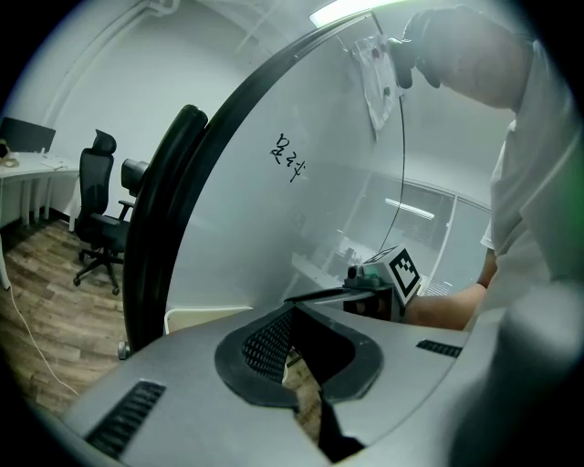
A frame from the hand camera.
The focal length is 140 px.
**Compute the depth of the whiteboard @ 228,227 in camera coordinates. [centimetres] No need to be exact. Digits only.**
12

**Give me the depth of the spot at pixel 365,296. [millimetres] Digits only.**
141

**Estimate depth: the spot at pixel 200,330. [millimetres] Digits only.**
55

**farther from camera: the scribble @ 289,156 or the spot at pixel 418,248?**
spot at pixel 418,248

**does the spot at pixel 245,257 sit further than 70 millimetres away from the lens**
Yes

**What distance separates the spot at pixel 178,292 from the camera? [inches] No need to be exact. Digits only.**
4

